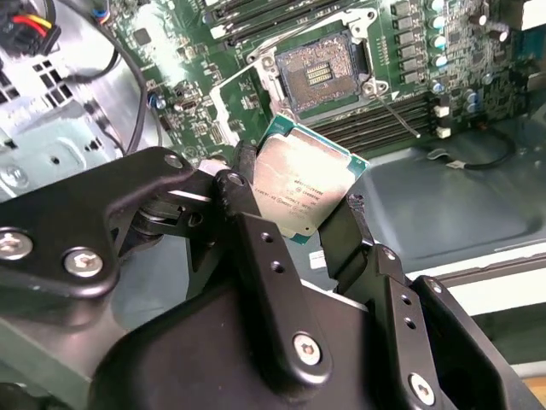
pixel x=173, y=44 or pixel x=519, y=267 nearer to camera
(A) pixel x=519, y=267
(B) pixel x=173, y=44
A
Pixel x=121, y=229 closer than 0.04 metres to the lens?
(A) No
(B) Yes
A
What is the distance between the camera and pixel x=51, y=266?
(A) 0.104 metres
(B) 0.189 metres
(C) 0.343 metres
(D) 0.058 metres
D
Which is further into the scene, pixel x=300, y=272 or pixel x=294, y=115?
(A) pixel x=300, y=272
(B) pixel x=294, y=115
B
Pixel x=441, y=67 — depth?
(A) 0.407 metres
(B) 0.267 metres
B
